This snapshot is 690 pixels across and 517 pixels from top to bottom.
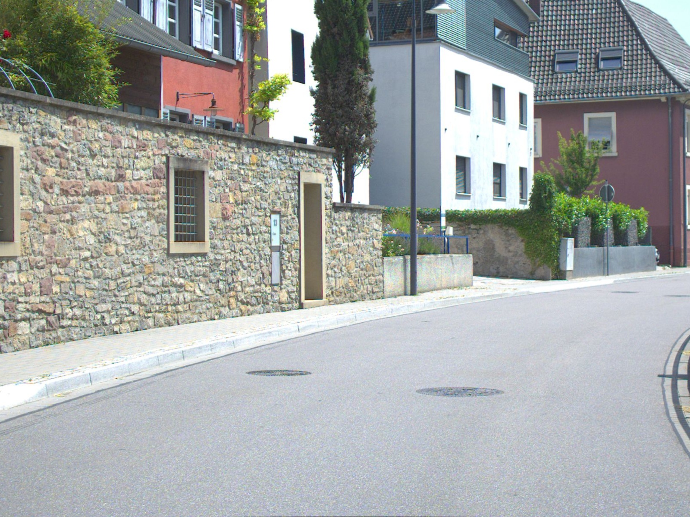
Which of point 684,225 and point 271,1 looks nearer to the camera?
point 271,1

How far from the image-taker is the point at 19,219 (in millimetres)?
16678

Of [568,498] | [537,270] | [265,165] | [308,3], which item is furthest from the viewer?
[537,270]

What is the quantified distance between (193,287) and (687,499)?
13346mm

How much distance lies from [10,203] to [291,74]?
16.7 meters

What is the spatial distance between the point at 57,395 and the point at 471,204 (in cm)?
3688

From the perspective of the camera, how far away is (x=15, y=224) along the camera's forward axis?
16.7 m

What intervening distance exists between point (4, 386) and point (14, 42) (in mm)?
5224

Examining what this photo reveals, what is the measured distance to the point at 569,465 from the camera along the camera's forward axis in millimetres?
10126

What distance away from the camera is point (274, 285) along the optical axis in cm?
2448

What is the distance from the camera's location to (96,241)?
18.6m

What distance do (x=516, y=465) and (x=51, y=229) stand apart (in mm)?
8919

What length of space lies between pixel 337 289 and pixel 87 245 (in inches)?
369

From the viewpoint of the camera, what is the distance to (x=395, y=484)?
9244 millimetres

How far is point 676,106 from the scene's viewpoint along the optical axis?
6260 cm

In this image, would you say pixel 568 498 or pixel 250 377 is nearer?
pixel 568 498

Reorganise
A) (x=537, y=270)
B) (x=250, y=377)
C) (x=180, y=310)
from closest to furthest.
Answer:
(x=250, y=377)
(x=180, y=310)
(x=537, y=270)

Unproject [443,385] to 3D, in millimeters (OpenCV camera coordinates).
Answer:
(1017, 1300, 15175)

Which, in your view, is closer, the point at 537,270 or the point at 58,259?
the point at 58,259

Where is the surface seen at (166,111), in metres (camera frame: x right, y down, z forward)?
(-2.83, -2.32, 23.43)

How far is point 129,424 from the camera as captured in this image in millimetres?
11826

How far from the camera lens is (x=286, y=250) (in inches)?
983

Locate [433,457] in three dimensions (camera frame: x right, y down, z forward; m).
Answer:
(0.62, 1.38, 10.32)
